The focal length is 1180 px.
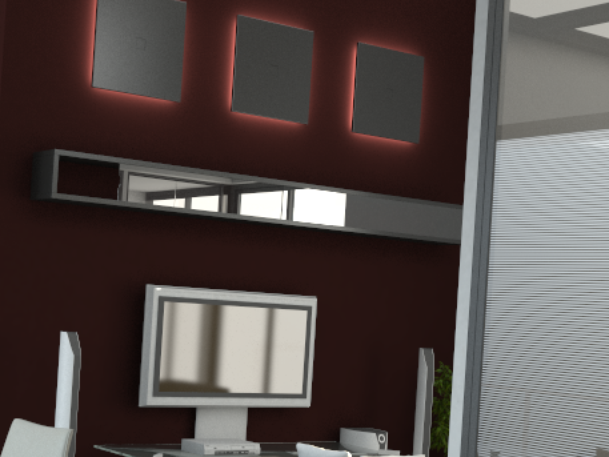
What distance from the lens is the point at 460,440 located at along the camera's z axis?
3.61 m

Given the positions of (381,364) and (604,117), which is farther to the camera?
(381,364)

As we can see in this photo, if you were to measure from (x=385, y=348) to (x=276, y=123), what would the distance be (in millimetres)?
1986

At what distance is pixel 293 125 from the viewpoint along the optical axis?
871cm

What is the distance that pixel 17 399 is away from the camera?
7285 millimetres

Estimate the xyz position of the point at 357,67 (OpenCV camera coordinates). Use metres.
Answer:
(0.39, -1.20, 9.03)

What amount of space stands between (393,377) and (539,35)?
6.00 metres

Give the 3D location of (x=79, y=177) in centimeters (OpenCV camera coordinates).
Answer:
(-146, -33, 760)

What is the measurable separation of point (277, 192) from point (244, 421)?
163 centimetres

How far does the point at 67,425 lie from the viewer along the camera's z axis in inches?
278

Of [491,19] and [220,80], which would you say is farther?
[220,80]

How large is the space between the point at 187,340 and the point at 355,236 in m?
1.80

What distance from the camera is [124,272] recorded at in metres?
7.79

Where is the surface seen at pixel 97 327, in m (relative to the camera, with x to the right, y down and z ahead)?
(-1.36, 0.65, 7.66)

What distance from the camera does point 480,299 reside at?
3.61 meters

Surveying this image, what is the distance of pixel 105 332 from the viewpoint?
770 cm

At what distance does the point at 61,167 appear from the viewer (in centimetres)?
752

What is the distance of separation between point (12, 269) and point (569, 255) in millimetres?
4678

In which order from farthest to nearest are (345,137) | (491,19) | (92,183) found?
(345,137) → (92,183) → (491,19)

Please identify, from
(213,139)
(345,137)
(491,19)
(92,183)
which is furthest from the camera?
(345,137)

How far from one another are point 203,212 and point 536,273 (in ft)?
15.0

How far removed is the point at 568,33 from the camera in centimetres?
346
